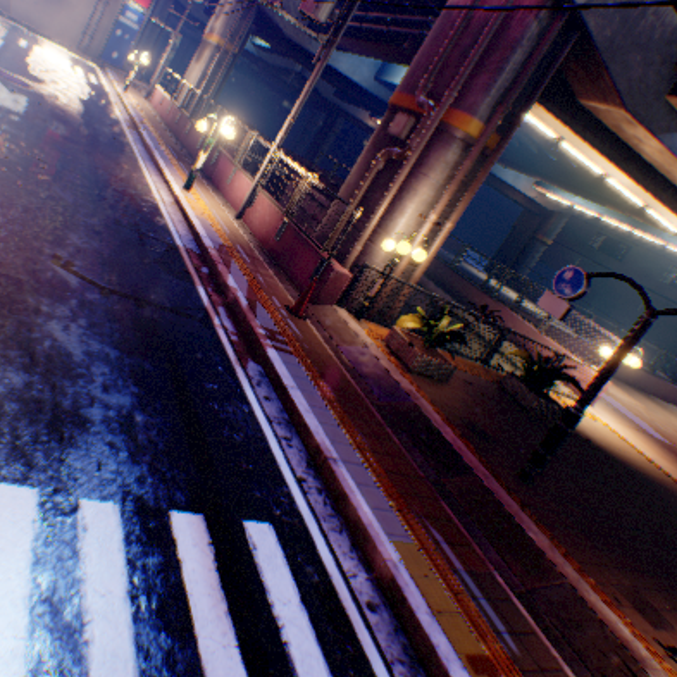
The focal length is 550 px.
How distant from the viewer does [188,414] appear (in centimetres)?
626

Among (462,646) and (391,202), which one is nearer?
(462,646)

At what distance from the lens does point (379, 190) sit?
13.3m

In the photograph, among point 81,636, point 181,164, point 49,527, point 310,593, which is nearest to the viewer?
point 81,636

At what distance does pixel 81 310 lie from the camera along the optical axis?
6.73 metres

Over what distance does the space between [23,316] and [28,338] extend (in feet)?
1.43

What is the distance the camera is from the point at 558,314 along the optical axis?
9465 mm

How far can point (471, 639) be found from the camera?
559 cm

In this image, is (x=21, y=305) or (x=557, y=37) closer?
(x=21, y=305)

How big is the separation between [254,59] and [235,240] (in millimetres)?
49390

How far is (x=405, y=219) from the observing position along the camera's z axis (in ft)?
41.4

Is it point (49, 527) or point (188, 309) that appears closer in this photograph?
point (49, 527)

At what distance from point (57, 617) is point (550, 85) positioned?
1424 cm

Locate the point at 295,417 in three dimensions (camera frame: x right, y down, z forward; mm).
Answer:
(-613, 990, 7477)

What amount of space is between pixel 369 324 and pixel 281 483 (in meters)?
6.58

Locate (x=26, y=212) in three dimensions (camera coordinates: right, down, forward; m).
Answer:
(-5.07, -2.03, 8.19)

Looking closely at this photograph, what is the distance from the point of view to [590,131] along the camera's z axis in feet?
47.9

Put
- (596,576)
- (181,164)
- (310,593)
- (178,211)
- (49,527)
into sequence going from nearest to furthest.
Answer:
(49,527) → (310,593) → (596,576) → (178,211) → (181,164)

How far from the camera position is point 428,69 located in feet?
42.6

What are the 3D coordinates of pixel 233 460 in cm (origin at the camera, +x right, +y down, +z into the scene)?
(-116, 126, 605)

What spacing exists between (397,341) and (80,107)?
15084 millimetres

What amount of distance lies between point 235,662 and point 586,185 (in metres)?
34.6

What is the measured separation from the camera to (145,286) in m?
8.43
